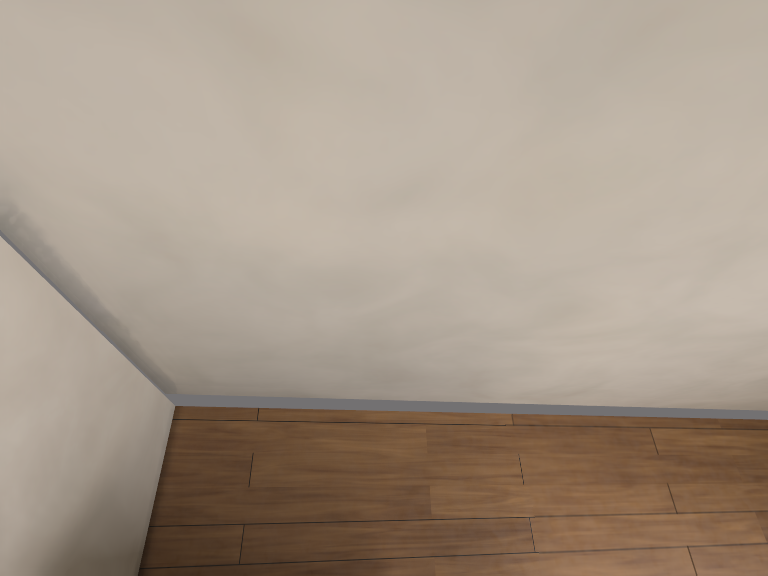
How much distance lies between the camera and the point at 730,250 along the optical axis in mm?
881

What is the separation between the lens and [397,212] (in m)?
0.75

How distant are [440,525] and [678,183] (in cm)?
158.4

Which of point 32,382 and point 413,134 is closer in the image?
point 413,134

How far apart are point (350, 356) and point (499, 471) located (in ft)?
3.28

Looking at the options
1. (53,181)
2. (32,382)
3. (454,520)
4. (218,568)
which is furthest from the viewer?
(454,520)

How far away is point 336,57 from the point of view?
49.5 centimetres

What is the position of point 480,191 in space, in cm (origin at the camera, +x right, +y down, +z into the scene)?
(16.4, -16.4, 70.5)

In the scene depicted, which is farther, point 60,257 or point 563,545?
point 563,545

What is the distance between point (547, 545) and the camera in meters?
1.77

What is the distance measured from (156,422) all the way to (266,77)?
4.794 feet

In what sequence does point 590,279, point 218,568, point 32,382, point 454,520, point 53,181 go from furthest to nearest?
point 454,520
point 218,568
point 590,279
point 32,382
point 53,181

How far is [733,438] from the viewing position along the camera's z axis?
86.62 inches

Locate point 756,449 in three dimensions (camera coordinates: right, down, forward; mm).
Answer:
(1977, 857, 2195)

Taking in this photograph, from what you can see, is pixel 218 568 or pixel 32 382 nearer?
pixel 32 382

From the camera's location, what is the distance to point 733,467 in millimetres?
2118

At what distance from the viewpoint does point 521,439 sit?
6.485 feet

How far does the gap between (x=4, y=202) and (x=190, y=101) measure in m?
0.44

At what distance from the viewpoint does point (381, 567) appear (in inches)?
63.82

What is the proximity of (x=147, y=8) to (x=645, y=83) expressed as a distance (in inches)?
23.57

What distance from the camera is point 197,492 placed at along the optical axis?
1.62 meters

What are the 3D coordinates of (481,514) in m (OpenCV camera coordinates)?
(0.420, 0.976, 1.783)

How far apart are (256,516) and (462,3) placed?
5.848 ft
